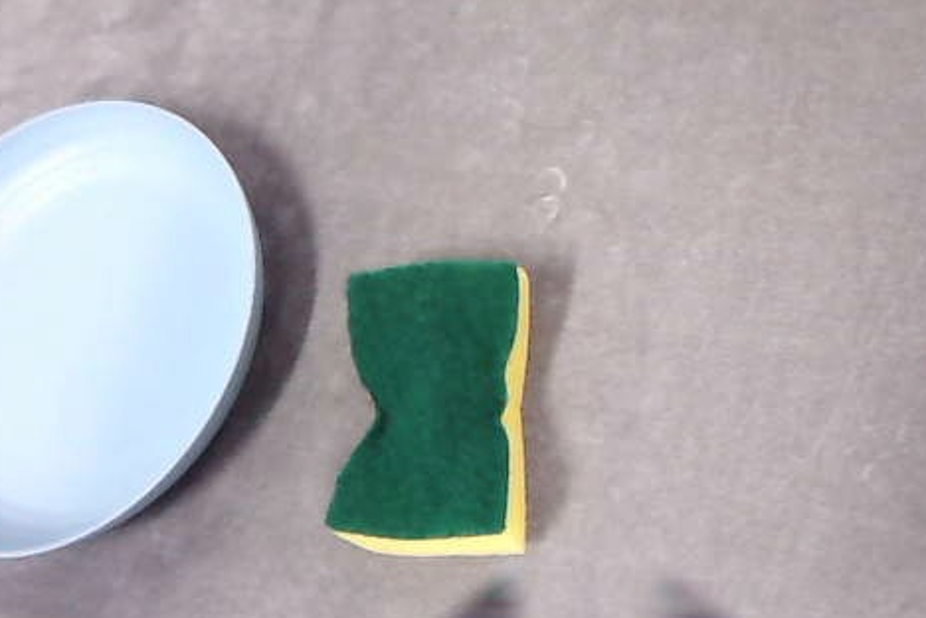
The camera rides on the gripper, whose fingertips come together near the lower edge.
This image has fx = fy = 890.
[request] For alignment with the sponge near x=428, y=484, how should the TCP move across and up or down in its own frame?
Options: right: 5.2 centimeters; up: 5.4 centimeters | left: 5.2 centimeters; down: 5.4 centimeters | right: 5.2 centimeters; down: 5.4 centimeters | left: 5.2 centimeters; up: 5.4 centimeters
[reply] left: 5.2 centimeters; down: 5.4 centimeters
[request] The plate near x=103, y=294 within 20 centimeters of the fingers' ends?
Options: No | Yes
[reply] No
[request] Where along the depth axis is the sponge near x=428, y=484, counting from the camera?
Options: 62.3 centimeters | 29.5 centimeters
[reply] 29.5 centimeters
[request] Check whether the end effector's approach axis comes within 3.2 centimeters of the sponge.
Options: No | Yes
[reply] No
